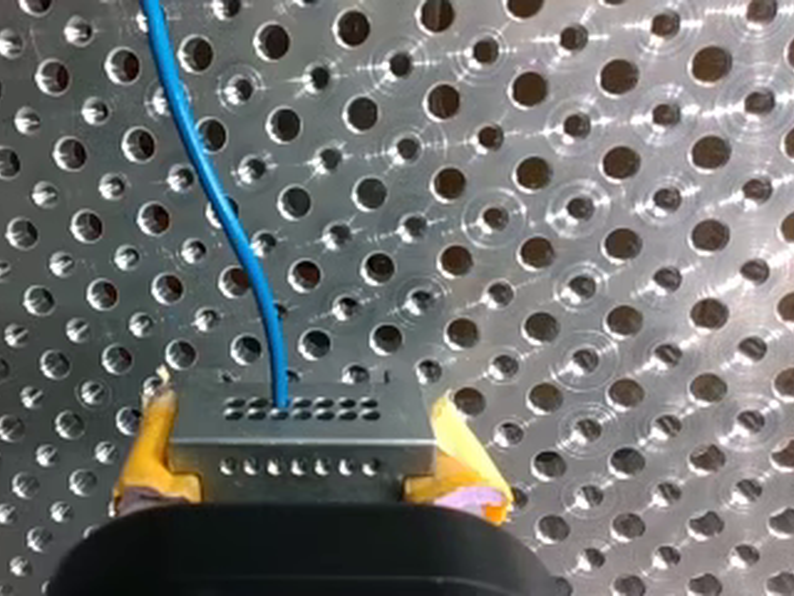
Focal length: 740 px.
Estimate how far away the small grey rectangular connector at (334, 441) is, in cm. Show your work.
Physical size ≈ 4.3 cm
Endpoints: (172, 440), (435, 443)
Apparent size = sqrt((435 - 172)^2 + (443 - 440)^2) = 263 px
Distance from the camera = focal length * physical size / apparent size = 740 * 4.3 / 263 = 12.1 cm
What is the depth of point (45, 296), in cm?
22.5
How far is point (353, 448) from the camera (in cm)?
12.1
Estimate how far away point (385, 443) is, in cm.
12.1
